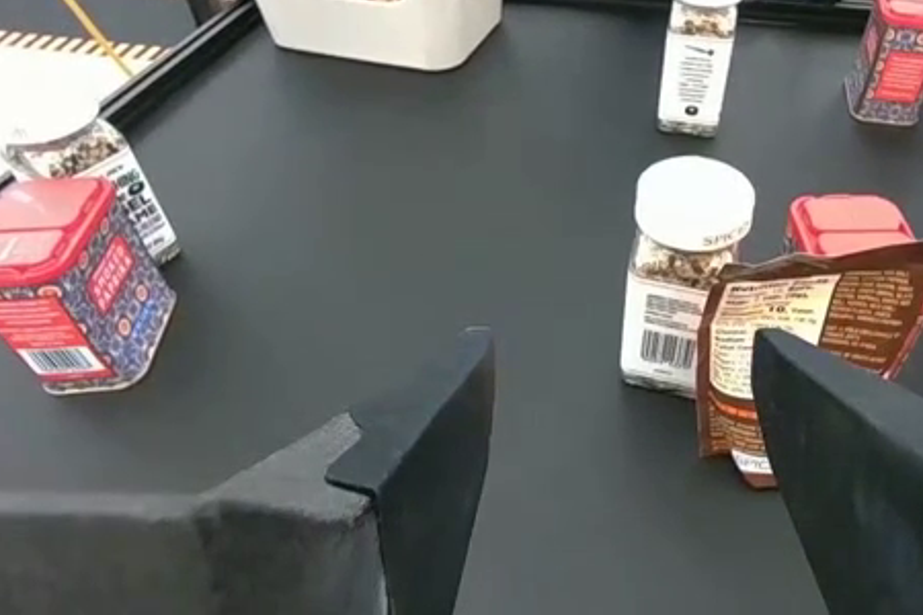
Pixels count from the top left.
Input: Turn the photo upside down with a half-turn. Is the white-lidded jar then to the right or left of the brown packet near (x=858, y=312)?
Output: right
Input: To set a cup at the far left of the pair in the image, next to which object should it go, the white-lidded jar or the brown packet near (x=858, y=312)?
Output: the white-lidded jar
